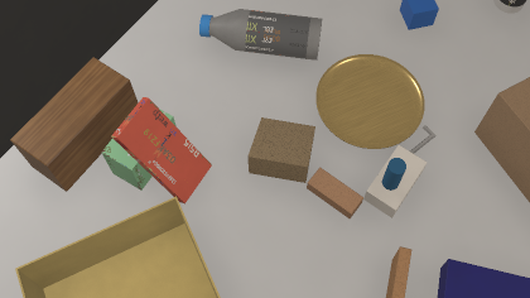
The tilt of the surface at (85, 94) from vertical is 90 deg.
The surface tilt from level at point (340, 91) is 0 deg.
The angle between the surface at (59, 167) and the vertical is 0 deg.
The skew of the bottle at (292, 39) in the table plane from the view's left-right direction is 9 deg.
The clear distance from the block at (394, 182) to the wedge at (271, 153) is 7.2 cm.
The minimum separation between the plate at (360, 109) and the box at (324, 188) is 5.0 cm.
